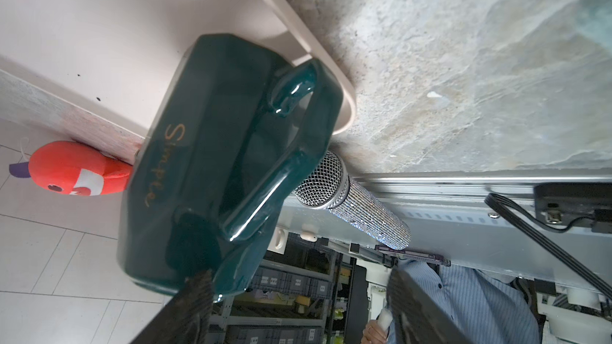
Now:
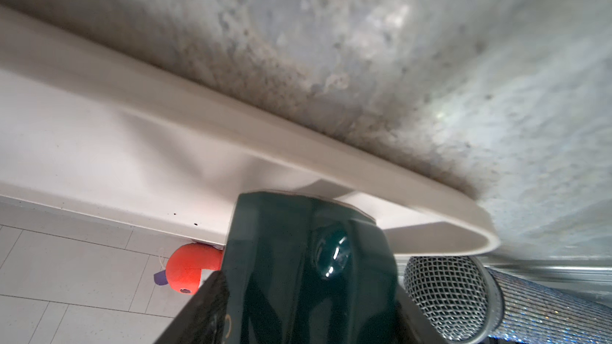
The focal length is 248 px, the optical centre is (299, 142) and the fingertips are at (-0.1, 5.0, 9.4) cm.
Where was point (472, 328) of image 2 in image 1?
[325, 197]
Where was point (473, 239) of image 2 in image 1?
[343, 118]
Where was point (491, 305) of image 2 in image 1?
[340, 185]
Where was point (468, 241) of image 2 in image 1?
[340, 121]
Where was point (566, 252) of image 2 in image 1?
[390, 163]
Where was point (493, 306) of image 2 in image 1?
[342, 185]
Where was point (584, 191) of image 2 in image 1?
[402, 93]
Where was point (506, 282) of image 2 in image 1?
[354, 182]
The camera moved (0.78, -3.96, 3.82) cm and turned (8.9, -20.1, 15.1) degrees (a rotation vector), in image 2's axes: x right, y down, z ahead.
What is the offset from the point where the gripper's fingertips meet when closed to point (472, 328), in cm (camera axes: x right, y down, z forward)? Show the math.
In image 1: (325, 197)
Lens distortion: small
Corrected for the turn = (325, 197) rotated by (-8.9, 20.1, -15.1) degrees = (446, 225)
Disparity in y = 225 - 328 = -103 px
Pixels from centre = 225 - 142 = 83 px
Depth = (focal length * move down - pixels from centre * move ahead) / disparity = (248 * (-3.96) - 83 * 3.82) / (-103) = (-982.08 - 317.06) / (-103) = -1299.14 / (-103) = 12.6 cm
Right of the camera ~ 8.9 cm
Down from the camera ~ 8.8 cm
From the fingertips = (right, down, depth) - fingertips = (8.9, 8.8, 12.6) - (-0.1, 5.0, 9.4) = (9.0, 3.8, 3.2) cm
If I closed now, would that point be between the fingertips? no
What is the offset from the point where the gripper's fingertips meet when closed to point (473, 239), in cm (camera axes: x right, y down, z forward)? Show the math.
In image 1: (343, 118)
Lens distortion: small, but non-square pixels can throw off triangulation
Depth by eye ~ 9.5 cm
Right of the camera ~ 6.7 cm
Down from the camera ~ 3.5 cm
From the fingertips = (right, down, depth) - fingertips = (6.7, 3.5, 9.5) - (-0.1, 5.0, 9.4) = (6.8, -1.5, 0.1) cm
If I closed now, would that point be between the fingertips? no
